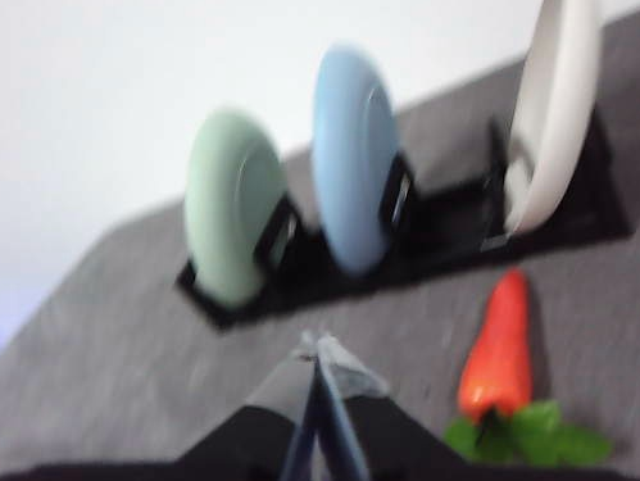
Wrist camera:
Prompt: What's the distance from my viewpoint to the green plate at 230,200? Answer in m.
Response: 0.475 metres

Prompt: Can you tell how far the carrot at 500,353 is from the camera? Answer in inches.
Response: 13.9 inches

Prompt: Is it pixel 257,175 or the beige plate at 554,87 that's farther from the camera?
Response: pixel 257,175

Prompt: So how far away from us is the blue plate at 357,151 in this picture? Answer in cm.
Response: 42.8 centimetres

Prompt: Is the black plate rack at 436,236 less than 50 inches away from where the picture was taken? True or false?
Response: true

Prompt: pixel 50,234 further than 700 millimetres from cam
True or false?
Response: true

